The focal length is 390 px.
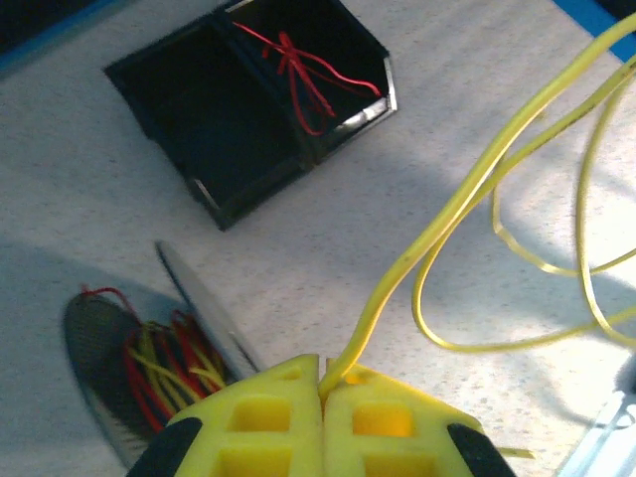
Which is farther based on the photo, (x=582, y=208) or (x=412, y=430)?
(x=582, y=208)

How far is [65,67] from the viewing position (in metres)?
0.435

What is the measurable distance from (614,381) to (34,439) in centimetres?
58.2

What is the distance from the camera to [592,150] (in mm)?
482

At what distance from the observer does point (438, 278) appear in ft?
1.387

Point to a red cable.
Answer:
(298, 70)

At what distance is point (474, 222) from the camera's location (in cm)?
44.5

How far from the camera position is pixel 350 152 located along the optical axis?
1.473 ft

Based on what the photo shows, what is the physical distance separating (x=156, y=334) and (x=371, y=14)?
1.535ft

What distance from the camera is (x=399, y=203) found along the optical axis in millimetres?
440

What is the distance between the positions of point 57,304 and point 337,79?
0.384m

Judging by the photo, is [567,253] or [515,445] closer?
[515,445]

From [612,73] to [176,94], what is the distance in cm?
57.5

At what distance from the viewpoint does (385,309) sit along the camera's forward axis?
40.7 cm

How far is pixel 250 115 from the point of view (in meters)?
0.439

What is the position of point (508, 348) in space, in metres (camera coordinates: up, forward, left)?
(-0.117, 0.407, -0.202)

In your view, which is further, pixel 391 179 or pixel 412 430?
pixel 391 179

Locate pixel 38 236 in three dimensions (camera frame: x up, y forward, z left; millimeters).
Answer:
(2, 386, 282)
